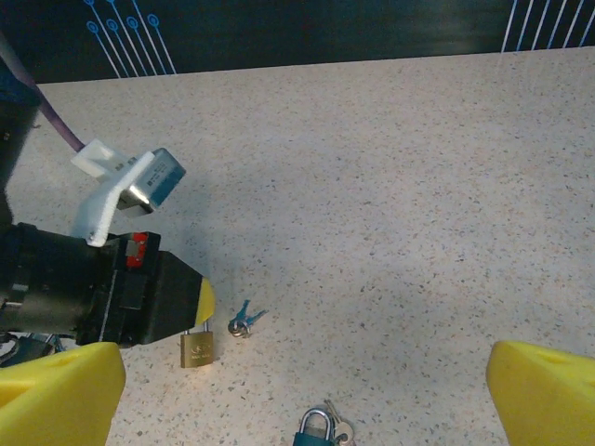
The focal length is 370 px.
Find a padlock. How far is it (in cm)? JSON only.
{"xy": [197, 347], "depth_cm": 27.2}
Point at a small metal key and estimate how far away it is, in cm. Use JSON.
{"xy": [344, 431], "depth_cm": 24.0}
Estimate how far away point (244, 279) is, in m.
0.329
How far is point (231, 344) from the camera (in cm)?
29.2
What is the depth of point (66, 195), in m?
0.450
